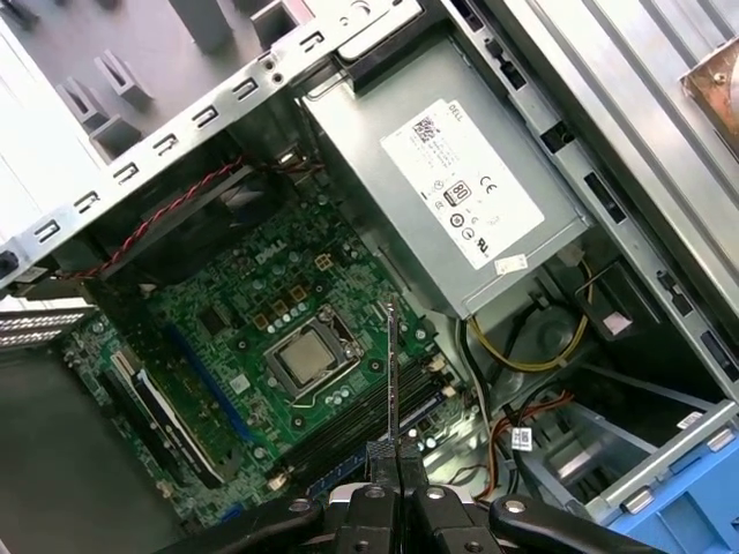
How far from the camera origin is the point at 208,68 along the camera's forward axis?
377mm

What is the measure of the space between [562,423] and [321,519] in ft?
1.033

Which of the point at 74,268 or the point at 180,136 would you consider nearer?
the point at 180,136

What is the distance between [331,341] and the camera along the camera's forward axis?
0.355 meters

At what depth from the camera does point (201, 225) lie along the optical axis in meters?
0.252

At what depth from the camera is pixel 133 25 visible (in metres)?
0.374

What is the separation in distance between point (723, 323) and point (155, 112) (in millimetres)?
406

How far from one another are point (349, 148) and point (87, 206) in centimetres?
12.3

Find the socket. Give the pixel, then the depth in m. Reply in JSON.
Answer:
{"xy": [306, 358], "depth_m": 0.354}

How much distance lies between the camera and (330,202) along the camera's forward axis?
1.194 feet

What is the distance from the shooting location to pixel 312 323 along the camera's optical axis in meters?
0.354

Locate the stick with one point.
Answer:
(393, 381)

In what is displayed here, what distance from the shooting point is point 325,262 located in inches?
13.92

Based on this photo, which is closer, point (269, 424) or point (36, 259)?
point (36, 259)

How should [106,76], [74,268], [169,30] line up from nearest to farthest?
[74,268] → [106,76] → [169,30]

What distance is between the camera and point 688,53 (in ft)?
1.278

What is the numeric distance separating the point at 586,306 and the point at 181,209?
201mm

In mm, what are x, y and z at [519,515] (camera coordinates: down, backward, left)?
(51, -100, -33)

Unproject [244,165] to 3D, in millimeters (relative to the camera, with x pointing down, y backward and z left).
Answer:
(-58, -227, 61)
